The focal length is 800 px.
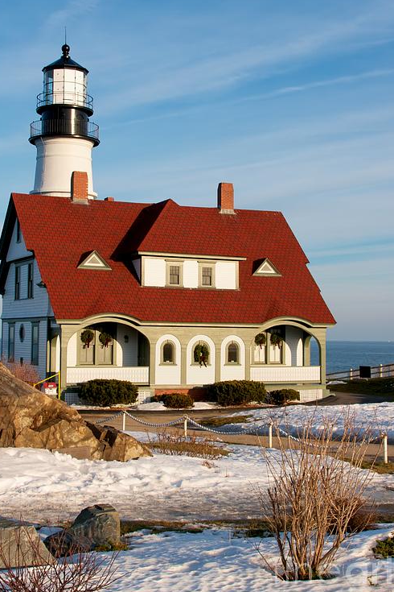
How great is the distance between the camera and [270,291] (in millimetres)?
38406

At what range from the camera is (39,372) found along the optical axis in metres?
35.2

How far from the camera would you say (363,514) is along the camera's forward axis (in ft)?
37.4

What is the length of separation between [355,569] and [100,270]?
27.8 meters

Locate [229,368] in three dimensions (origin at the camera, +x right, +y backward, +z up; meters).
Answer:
(1.48, -36.48, -3.28)

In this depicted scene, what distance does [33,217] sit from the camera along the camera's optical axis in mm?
36730

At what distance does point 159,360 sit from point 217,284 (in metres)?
5.03

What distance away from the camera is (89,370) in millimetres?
33500

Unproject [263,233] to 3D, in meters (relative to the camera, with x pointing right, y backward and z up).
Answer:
(3.40, -41.05, 3.17)

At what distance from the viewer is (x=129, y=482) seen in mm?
14505

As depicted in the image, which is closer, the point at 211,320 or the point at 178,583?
the point at 178,583

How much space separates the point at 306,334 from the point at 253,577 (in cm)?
3144

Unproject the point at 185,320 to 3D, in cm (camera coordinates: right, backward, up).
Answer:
(-52, -3532, -110)

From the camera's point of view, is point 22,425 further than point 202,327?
No

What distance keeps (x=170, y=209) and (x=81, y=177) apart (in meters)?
4.72

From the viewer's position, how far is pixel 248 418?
2813 cm

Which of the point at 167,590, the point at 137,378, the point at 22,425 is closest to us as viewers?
the point at 167,590

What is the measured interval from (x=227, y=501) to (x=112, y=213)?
26.4m

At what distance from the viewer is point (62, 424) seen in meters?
16.4

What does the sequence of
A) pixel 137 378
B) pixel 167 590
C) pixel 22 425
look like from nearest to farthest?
pixel 167 590
pixel 22 425
pixel 137 378

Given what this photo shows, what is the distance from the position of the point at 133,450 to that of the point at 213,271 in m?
21.9

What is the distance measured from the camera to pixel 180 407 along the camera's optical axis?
33.4 metres

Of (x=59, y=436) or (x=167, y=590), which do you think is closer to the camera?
(x=167, y=590)
